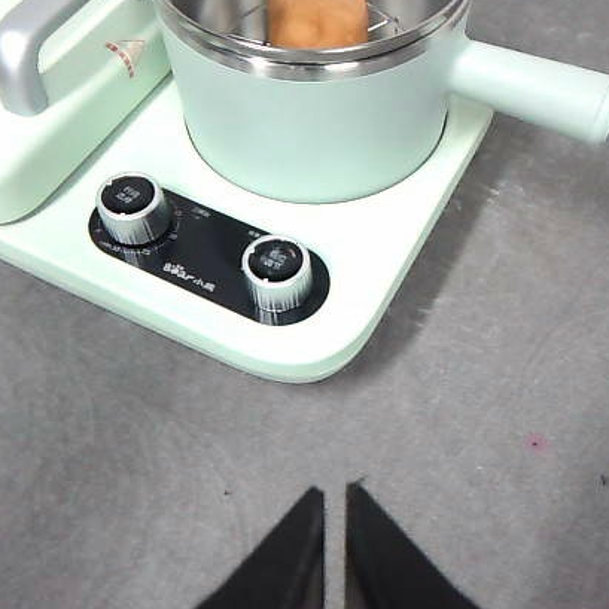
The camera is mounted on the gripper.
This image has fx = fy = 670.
gripper approach distance the potato located at (317, 15) (millimeters) = 251
lateral correction for the steamer located at (320, 127) (millimeters; use signs: + is right) = -6
fingertips to the steamer located at (320, 127) along approach axis (millimeters) = 229
